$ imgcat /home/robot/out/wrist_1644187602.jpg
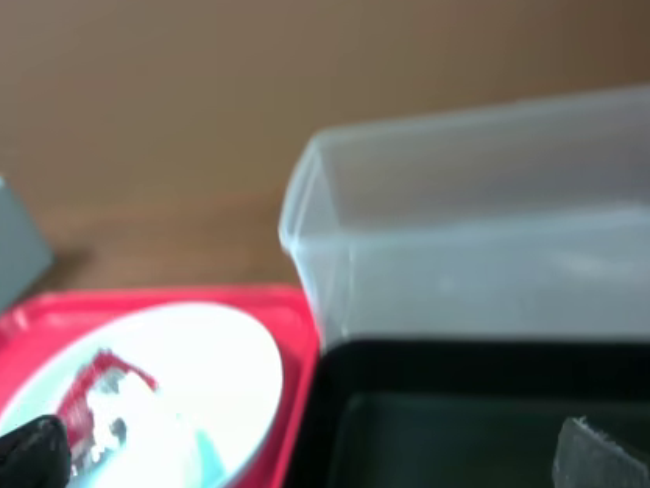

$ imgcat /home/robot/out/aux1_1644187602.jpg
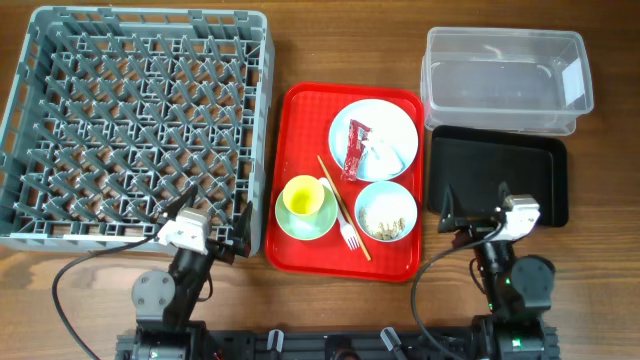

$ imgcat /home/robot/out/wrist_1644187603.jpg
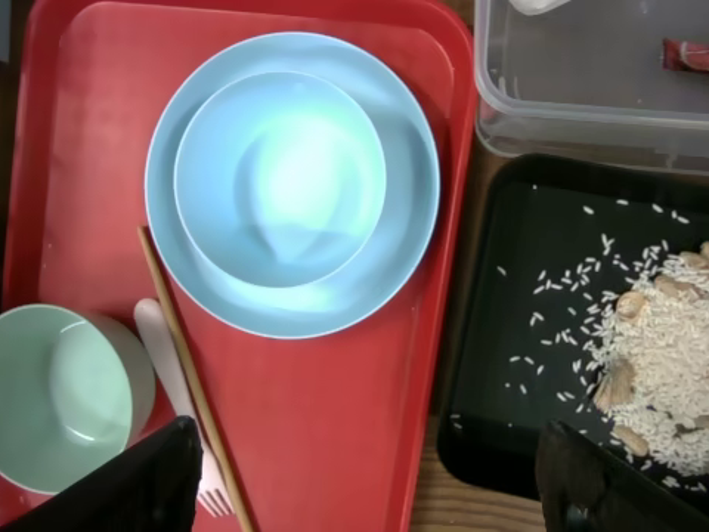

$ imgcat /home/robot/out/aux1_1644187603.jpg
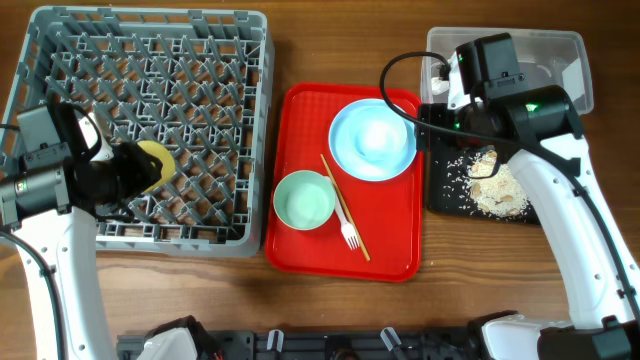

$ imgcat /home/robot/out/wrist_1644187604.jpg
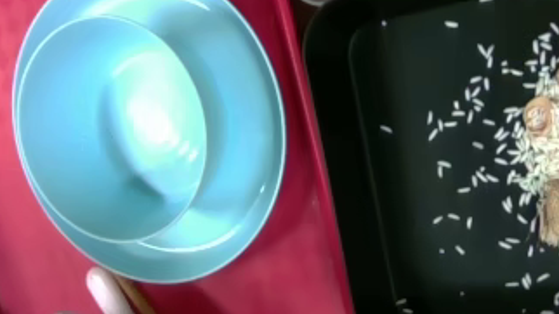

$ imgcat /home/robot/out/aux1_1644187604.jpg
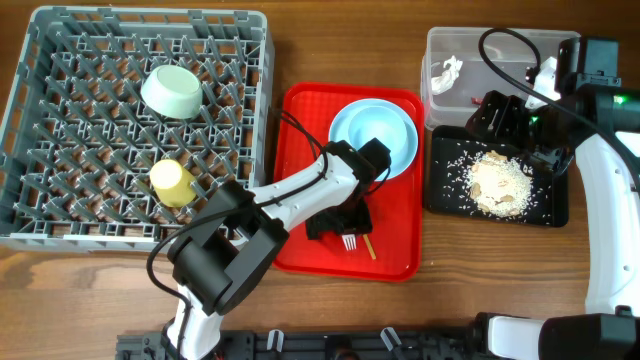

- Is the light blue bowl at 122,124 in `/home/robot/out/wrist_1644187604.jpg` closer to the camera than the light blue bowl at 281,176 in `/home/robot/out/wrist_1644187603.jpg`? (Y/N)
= N
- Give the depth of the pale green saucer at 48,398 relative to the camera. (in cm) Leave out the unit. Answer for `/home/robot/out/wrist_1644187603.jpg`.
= 34.4
